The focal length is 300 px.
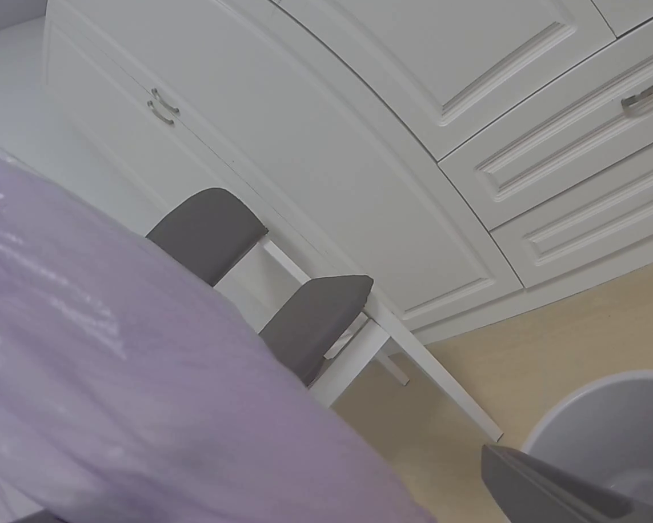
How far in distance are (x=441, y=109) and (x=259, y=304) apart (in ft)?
2.93

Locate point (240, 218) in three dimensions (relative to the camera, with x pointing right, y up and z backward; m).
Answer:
(-0.208, 0.106, -0.707)

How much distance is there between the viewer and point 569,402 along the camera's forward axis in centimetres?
22.3

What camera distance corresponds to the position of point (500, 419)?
1.626ft

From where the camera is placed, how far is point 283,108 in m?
0.62

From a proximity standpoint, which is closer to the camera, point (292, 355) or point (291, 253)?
point (292, 355)

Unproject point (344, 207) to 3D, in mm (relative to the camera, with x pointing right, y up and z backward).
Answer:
(42, 130, -710)

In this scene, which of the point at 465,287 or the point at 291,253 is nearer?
the point at 465,287

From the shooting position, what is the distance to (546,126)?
0.42 m

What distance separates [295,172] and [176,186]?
45.8 cm

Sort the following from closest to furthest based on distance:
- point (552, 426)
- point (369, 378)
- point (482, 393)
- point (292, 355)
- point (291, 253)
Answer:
point (552, 426)
point (292, 355)
point (482, 393)
point (291, 253)
point (369, 378)

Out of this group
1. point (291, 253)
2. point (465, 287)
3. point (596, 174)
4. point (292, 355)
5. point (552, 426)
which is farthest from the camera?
point (291, 253)

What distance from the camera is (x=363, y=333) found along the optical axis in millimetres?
401

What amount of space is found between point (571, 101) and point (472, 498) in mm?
720

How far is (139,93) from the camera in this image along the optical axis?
730 mm

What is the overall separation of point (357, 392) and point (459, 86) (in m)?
0.95

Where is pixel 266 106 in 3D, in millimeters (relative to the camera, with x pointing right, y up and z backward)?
(-133, 349, -628)

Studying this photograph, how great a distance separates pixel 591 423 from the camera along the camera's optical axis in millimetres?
220

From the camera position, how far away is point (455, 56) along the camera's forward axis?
0.43m

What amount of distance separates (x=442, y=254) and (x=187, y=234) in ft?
1.99

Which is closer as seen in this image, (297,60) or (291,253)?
(297,60)

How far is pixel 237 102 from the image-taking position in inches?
25.53

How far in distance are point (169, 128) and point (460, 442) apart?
109.3cm
